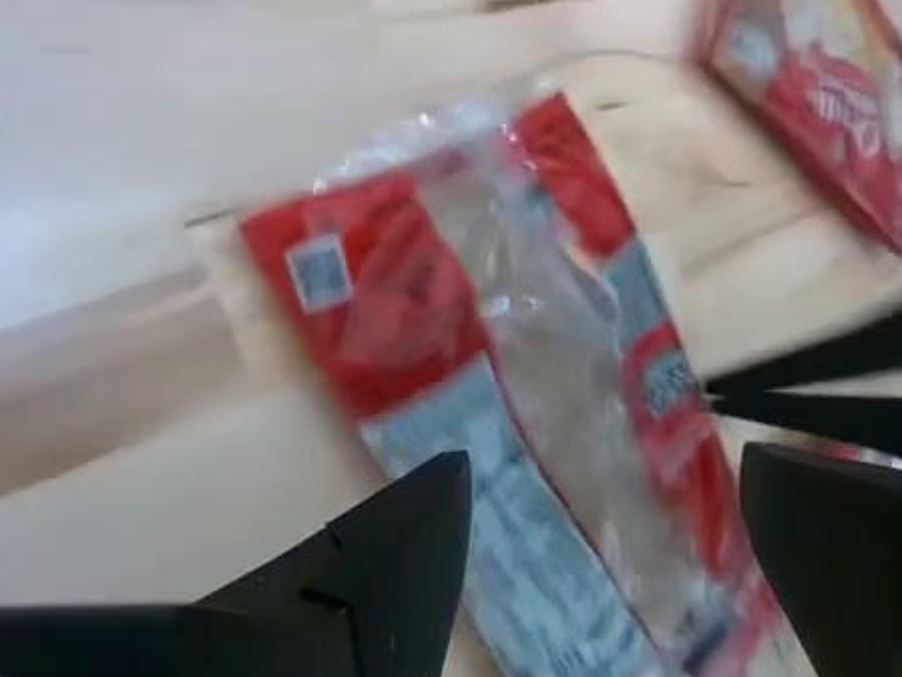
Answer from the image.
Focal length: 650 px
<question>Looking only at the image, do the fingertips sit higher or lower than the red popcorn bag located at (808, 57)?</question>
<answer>lower</answer>
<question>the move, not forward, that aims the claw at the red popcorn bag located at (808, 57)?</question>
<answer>right by 104mm, up by 85mm</answer>
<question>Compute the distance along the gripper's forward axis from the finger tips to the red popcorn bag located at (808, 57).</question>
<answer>about 212mm</answer>
